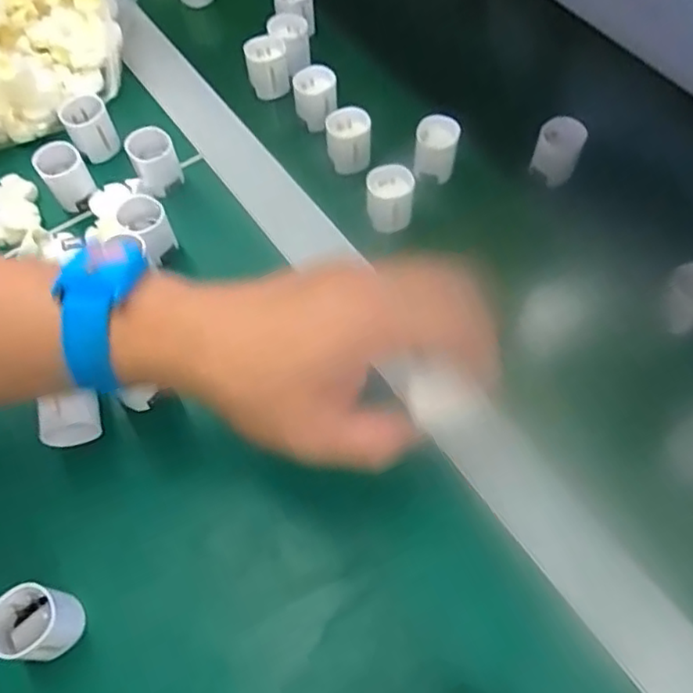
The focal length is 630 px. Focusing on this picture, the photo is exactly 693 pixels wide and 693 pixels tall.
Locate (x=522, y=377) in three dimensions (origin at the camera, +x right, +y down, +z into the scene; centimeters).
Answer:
(31.1, 5.4, 110.4)

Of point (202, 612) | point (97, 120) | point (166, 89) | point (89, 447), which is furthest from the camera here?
point (166, 89)

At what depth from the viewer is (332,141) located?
431 millimetres

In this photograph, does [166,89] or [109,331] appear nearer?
[109,331]

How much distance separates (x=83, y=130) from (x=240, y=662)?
35.1 centimetres

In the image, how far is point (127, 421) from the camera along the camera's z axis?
1.170ft

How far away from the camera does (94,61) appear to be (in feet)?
1.50

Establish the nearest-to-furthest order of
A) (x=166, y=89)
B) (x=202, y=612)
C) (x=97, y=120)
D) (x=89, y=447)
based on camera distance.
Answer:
(x=202, y=612), (x=89, y=447), (x=97, y=120), (x=166, y=89)

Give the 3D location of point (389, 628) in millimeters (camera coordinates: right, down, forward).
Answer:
(21, 136, 303)

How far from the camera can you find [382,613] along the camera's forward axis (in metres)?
0.31

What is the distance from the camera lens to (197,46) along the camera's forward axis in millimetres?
579

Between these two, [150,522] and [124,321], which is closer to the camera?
[124,321]

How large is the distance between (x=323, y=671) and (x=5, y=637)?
147 millimetres

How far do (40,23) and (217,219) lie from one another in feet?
0.65

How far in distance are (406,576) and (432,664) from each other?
0.132ft

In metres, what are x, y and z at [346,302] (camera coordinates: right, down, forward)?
(0.000, -0.017, 0.241)

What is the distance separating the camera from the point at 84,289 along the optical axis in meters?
0.25

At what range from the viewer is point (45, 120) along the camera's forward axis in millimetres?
448

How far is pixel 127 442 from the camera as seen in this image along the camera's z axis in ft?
1.17

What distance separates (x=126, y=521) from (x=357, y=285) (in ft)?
0.67

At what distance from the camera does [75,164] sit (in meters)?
0.41

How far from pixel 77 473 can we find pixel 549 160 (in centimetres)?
36.5

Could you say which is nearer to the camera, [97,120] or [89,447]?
[89,447]
